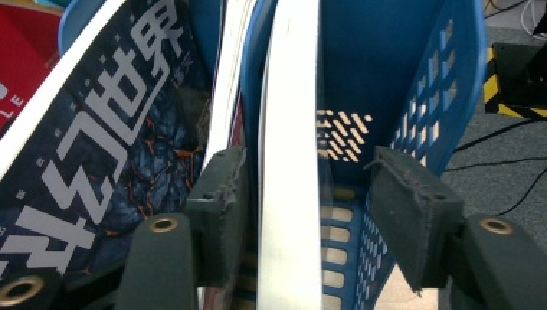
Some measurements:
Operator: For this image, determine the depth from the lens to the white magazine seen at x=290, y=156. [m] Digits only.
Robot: 0.105
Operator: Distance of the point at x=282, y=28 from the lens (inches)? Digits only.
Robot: 5.2
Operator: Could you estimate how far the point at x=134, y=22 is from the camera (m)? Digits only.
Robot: 0.160
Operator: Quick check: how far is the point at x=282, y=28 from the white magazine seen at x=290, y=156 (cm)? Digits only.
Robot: 6.0
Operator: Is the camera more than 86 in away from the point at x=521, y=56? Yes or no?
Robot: no
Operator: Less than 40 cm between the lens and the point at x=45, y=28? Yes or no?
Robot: yes
